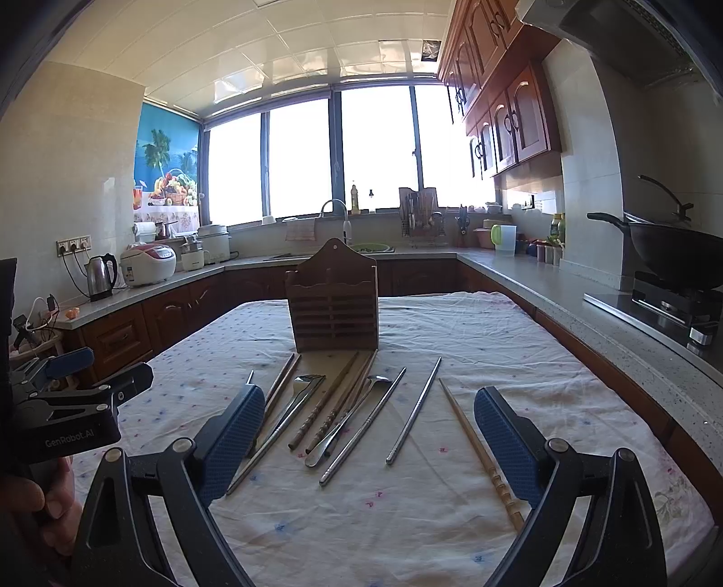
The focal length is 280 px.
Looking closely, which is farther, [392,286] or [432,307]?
[392,286]

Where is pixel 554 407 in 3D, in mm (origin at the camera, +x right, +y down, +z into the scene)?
(220, 115, 259)

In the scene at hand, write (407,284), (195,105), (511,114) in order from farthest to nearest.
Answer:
1. (195,105)
2. (407,284)
3. (511,114)

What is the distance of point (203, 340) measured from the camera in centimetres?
52.8

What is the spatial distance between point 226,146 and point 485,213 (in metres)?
2.386

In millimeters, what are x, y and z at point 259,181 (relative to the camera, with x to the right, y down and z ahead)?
(-963, -1141, 2155)

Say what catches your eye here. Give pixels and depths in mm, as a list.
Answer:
- lone wooden chopstick [479,447]: 224 mm
- spoon [319,454]: 235 mm
- metal fork [300,384]: 343 mm
- wooden utensil holder [333,307]: 445 mm

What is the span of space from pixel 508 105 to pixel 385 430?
1.461m

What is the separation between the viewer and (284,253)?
2.107 m

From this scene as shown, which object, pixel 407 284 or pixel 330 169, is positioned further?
pixel 330 169

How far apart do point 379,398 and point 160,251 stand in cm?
143.7

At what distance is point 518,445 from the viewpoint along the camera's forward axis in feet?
0.231

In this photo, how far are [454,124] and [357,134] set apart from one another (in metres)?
0.802

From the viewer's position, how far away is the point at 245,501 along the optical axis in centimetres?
17.3

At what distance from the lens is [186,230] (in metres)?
2.014

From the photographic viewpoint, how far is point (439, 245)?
5.989ft

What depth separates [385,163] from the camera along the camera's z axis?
2.021 metres

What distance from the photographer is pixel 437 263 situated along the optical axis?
147.4 cm
